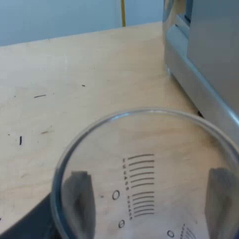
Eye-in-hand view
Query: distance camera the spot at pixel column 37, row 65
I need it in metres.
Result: ~0.39 metres
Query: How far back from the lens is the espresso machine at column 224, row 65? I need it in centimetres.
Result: ~22 centimetres
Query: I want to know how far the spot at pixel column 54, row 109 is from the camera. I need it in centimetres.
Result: ~32 centimetres
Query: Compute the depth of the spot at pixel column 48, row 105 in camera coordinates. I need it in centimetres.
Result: ~33 centimetres
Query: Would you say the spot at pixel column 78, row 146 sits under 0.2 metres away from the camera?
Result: Yes
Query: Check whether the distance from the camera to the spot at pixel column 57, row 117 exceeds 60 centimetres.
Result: No
